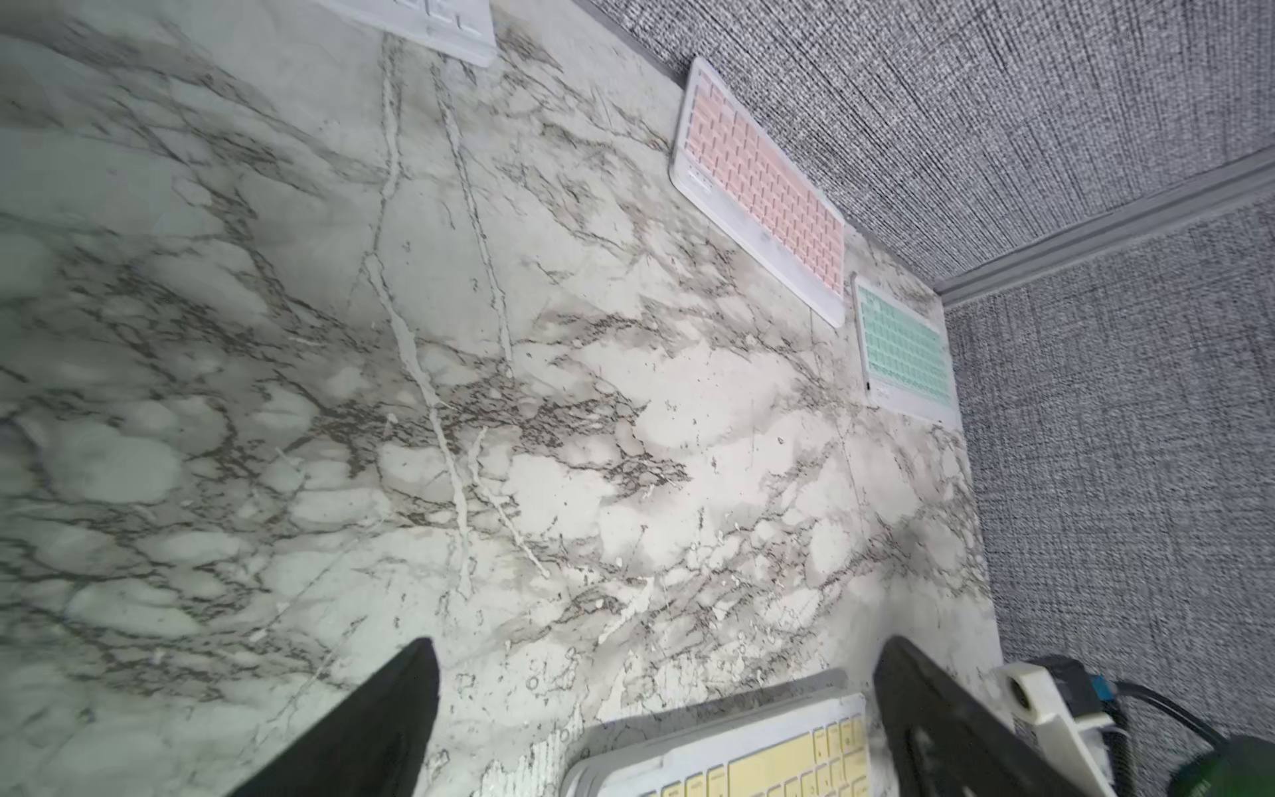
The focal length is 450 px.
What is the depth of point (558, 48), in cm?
30.9
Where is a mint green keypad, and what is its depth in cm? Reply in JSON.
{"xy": [905, 347], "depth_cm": 57.2}
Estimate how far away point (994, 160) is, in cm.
53.1
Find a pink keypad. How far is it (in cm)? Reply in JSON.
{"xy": [728, 145], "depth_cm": 41.1}
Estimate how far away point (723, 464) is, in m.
0.328
